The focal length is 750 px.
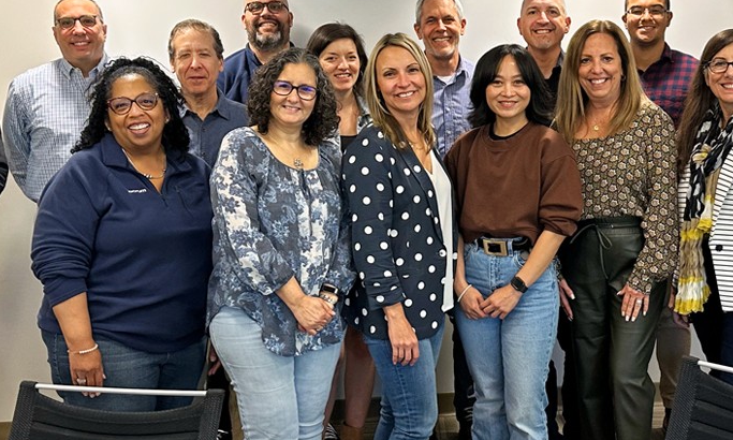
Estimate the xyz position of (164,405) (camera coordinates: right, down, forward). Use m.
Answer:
(-0.57, 0.52, 2.16)

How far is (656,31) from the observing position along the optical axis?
290 centimetres

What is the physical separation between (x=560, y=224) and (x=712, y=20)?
171 centimetres

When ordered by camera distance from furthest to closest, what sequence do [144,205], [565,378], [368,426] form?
1. [368,426]
2. [565,378]
3. [144,205]

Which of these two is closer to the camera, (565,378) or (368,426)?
(565,378)

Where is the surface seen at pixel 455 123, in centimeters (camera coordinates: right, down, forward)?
(36, -38, 296)

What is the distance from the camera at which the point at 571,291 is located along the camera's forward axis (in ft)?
7.89

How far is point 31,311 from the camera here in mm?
3339

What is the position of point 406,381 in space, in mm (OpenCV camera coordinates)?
(114, 458, 2153)

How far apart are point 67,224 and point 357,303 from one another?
31.4 inches

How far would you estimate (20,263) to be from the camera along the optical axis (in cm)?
330

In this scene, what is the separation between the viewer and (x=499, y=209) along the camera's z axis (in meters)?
2.19

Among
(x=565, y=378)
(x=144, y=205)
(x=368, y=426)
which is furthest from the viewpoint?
(x=368, y=426)

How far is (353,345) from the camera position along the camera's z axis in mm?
2775

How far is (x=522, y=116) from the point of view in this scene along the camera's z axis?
2244mm

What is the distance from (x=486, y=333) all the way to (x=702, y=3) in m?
1.96

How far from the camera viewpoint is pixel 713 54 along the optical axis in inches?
88.2

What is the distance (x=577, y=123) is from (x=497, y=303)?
635mm

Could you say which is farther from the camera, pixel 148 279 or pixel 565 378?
pixel 565 378

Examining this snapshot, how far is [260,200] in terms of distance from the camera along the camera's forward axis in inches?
76.8

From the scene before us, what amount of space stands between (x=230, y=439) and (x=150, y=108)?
1.61m

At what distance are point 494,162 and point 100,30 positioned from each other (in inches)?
65.3
